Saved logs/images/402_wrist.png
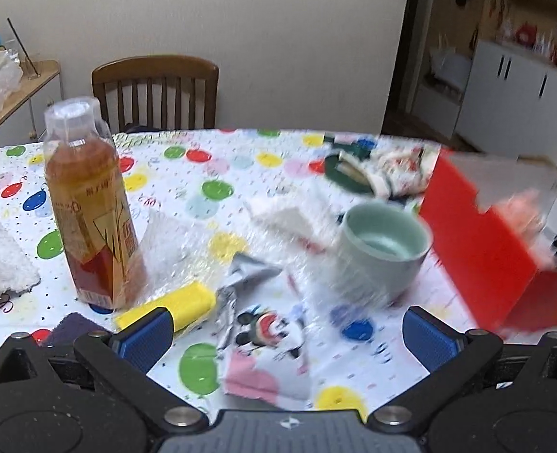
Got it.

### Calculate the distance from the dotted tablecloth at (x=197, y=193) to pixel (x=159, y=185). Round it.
6 centimeters

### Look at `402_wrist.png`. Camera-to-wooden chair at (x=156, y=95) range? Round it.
111 centimeters

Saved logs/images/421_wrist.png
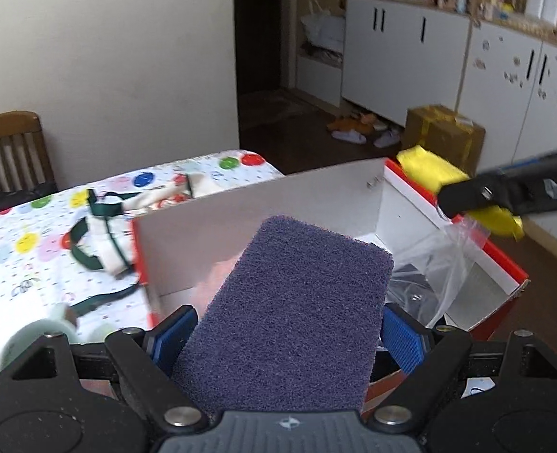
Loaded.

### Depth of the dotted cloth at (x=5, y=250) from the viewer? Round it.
40 centimeters

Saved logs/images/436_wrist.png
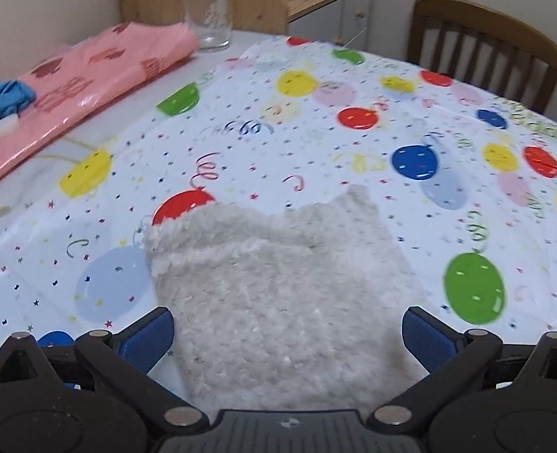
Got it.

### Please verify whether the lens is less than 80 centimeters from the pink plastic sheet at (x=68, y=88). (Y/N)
Y

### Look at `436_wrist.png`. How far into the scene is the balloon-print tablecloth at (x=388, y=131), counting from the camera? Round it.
28 centimeters

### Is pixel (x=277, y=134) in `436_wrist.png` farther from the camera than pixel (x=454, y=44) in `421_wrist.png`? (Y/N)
N

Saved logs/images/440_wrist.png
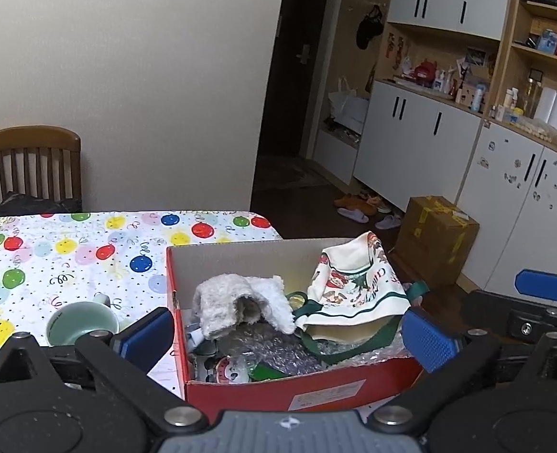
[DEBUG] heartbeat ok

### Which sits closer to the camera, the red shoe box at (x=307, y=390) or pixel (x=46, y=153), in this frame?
the red shoe box at (x=307, y=390)

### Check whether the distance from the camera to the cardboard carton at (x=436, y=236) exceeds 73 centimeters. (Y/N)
Y

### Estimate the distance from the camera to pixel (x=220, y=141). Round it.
135 centimeters

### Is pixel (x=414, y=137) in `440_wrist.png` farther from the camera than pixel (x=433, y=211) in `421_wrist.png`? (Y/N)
Y

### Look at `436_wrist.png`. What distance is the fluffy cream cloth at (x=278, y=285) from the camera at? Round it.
16 centimeters

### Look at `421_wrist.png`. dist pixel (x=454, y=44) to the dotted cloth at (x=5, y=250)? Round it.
194 centimeters

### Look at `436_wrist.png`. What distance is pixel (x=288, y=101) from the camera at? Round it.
31 centimeters

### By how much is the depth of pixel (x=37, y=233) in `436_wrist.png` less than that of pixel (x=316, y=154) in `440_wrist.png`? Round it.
292 centimeters

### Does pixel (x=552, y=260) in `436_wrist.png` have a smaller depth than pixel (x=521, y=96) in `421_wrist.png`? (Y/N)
Y

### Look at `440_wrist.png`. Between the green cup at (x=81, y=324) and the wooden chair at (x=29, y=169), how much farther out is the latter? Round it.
70 centimeters

